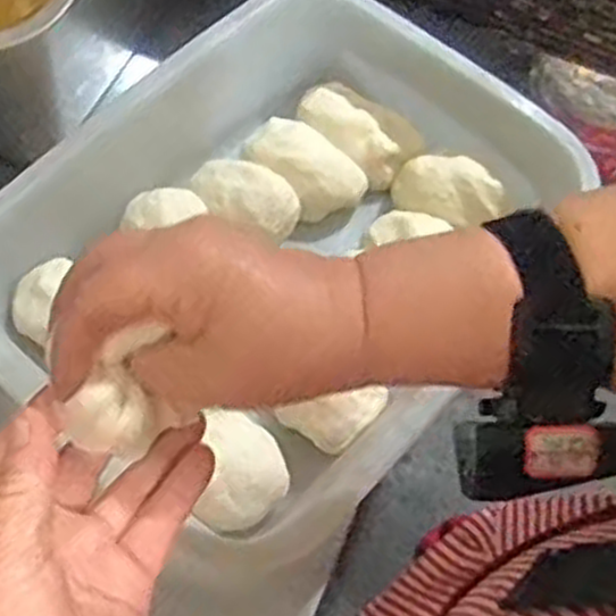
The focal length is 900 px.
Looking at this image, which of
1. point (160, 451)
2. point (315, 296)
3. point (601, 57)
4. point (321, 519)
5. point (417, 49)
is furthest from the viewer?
point (601, 57)

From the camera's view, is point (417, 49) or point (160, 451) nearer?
point (160, 451)

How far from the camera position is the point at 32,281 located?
0.542 m

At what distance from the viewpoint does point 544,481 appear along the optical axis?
0.354 meters

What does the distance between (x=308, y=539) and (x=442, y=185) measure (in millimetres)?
255

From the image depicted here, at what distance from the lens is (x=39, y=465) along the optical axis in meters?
0.295

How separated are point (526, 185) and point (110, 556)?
381mm

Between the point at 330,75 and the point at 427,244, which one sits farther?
the point at 330,75

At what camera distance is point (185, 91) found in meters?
0.589

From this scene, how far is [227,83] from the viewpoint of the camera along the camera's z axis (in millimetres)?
608

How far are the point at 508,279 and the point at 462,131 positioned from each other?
12.03 inches

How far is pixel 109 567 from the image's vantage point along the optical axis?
0.333m

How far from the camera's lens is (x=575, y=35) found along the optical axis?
2.212 feet

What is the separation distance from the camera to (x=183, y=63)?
599 millimetres

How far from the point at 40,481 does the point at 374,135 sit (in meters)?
0.392

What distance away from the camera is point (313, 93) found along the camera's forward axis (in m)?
0.620

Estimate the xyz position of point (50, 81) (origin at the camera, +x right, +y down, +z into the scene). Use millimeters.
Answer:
(-168, -147, 574)

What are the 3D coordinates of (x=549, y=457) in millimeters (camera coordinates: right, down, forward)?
(91, 56, 351)

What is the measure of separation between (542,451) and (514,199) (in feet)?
0.941

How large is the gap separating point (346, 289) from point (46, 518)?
0.129m

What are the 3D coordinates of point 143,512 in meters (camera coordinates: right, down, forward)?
(-0.063, 0.077, 0.348)

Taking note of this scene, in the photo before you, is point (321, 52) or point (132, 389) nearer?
point (132, 389)

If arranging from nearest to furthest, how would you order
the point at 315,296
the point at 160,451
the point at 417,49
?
the point at 315,296 < the point at 160,451 < the point at 417,49
